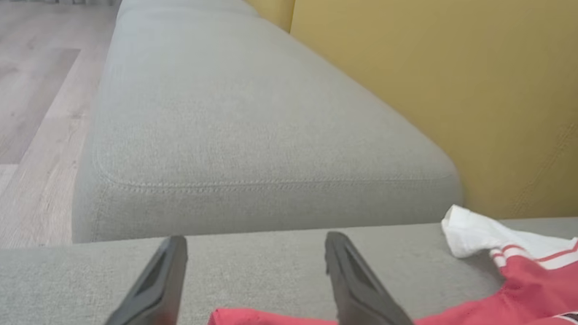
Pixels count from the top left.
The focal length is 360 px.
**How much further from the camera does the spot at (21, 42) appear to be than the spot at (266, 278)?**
The spot at (21, 42) is farther by 1596 millimeters.

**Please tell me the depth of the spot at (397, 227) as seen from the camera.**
It's 360 millimeters away.

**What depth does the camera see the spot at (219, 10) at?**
The depth is 1326 millimeters.

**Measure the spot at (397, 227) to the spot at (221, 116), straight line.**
My estimate is 286 millimeters.

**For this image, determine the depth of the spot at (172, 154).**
The spot at (172, 154) sits about 427 millimeters away.

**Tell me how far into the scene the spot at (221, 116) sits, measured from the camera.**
Roughly 512 millimeters from the viewpoint.

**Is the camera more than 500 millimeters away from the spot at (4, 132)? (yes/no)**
Yes.

